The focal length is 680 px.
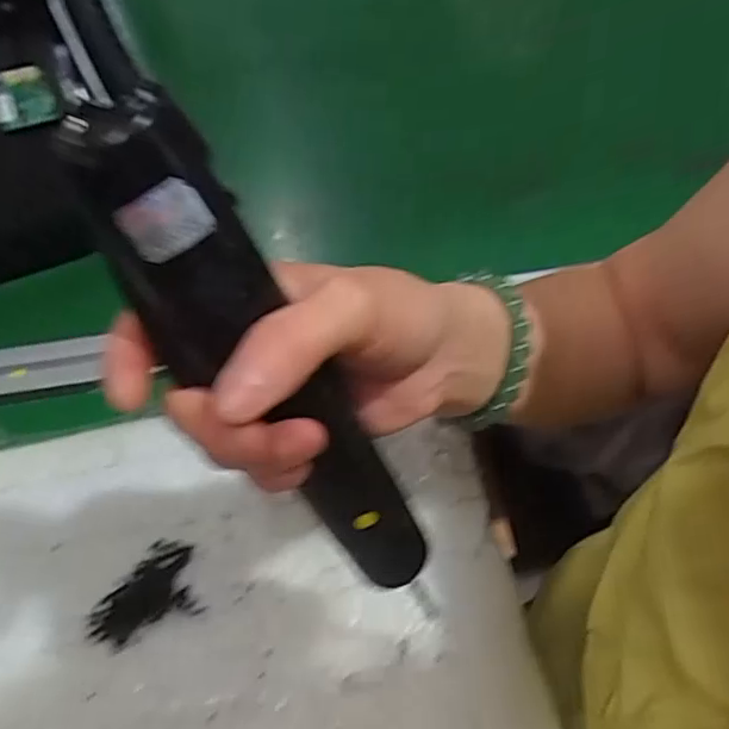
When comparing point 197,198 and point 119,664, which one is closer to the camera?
point 197,198

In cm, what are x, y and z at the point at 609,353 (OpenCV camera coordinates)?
(12.2, -0.6, 33.8)

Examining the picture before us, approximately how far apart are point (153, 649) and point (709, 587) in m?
0.253

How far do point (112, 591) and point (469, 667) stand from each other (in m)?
0.185

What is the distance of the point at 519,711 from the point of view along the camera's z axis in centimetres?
31.3

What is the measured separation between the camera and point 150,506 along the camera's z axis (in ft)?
1.238

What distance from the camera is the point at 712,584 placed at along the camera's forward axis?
232 millimetres

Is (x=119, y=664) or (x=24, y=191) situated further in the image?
(x=24, y=191)

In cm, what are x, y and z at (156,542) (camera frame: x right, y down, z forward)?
(-11.2, 9.6, 36.7)

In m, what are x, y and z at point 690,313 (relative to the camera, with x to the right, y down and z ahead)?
(0.157, -0.024, 0.327)

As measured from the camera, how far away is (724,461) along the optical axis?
0.749ft

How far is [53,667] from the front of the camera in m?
0.331

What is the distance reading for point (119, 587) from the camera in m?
0.351

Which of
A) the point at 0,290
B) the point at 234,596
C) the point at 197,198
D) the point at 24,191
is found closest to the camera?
the point at 197,198

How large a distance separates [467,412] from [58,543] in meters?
0.238

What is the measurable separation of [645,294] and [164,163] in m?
0.244

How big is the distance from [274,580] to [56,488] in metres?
0.142

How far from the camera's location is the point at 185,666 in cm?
33.0

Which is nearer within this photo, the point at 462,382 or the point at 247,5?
the point at 462,382

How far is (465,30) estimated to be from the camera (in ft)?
3.983

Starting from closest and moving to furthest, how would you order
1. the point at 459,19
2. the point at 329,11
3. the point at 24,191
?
the point at 24,191 < the point at 329,11 < the point at 459,19

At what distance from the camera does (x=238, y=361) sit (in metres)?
0.192
